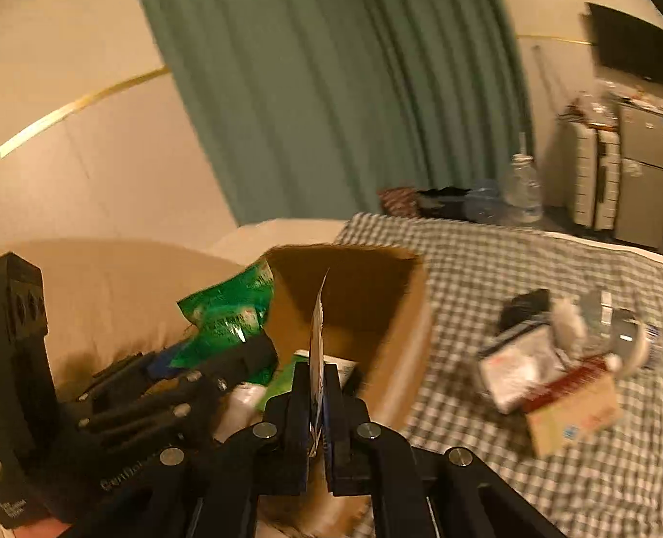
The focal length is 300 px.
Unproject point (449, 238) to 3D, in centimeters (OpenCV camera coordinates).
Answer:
(20.7, -5.7, 49.3)

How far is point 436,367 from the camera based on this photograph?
0.330 m

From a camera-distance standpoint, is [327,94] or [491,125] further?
[491,125]

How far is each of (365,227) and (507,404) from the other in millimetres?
434

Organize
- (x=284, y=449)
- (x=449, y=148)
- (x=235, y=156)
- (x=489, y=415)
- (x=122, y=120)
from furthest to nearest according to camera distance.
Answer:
(x=449, y=148), (x=235, y=156), (x=122, y=120), (x=489, y=415), (x=284, y=449)

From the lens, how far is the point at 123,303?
0.307 metres

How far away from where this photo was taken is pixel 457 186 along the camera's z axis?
1956 mm

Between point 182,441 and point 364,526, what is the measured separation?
234 millimetres

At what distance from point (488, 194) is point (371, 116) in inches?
31.03

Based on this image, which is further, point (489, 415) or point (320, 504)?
point (489, 415)

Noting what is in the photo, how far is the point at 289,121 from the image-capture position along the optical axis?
3.401 feet

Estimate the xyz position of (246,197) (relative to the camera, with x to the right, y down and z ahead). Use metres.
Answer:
(-0.283, -0.243, 0.948)

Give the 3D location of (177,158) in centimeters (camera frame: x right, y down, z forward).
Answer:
(-39.2, -29.5, 66.1)

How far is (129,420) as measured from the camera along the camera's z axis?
0.266ft

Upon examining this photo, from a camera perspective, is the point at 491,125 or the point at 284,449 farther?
the point at 491,125

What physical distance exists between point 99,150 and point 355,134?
1.115m

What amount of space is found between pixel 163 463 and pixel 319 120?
1.297m

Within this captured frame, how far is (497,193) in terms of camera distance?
4.633 feet

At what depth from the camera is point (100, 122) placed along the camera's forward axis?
1.514ft

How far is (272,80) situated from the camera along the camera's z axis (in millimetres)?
934

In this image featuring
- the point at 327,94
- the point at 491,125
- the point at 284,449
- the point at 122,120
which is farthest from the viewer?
the point at 491,125

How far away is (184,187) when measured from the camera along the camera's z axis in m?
0.690

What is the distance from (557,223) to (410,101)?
47.66 inches
